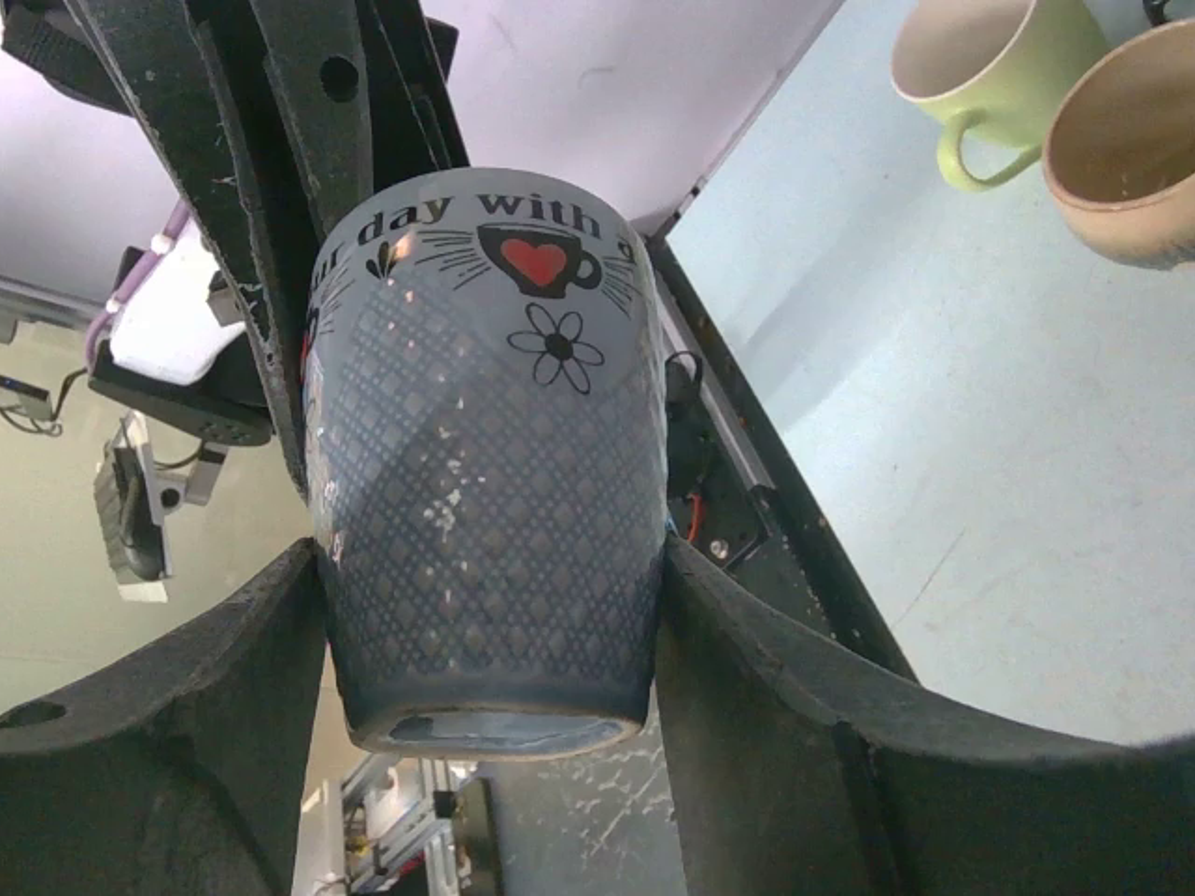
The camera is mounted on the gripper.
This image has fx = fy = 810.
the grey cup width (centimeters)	5.9
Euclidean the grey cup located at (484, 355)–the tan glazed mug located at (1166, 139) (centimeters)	45.4
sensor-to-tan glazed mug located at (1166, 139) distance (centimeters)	39.7
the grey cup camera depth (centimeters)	12.3
